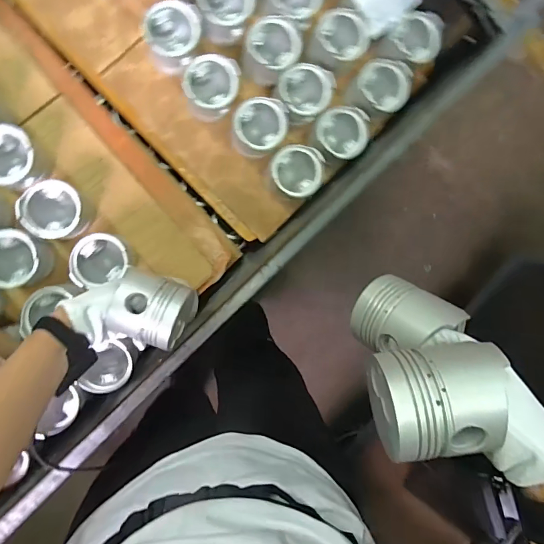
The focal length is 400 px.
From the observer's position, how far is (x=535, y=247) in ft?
4.09

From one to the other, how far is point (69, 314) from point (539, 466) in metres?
0.48

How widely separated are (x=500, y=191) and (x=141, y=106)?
1.16m

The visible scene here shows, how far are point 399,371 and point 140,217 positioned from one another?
0.51 meters

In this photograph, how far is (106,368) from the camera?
64.8cm

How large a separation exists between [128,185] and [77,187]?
3.53 inches

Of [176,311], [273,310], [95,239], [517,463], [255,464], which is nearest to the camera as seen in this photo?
[517,463]

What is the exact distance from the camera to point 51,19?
621 mm

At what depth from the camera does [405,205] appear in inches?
51.51

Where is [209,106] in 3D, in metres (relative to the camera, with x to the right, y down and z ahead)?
(-0.101, -0.267, 0.620)

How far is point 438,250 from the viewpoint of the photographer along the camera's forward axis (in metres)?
1.35

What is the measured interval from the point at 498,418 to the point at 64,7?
80.8cm

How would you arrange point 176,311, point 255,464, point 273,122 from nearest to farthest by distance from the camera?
1. point 255,464
2. point 176,311
3. point 273,122

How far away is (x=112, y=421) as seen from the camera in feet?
1.76

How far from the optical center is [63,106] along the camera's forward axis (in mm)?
643

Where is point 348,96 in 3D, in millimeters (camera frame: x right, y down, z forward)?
(140, -328, 722)

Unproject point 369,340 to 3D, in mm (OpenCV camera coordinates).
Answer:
(102, 71, 427)

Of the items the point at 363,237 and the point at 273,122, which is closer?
the point at 273,122

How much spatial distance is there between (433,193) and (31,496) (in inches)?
50.30

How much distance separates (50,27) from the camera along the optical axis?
625 millimetres

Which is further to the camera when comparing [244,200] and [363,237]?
[363,237]

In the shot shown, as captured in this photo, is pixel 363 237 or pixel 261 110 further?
pixel 363 237

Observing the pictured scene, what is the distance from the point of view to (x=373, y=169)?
0.60 metres
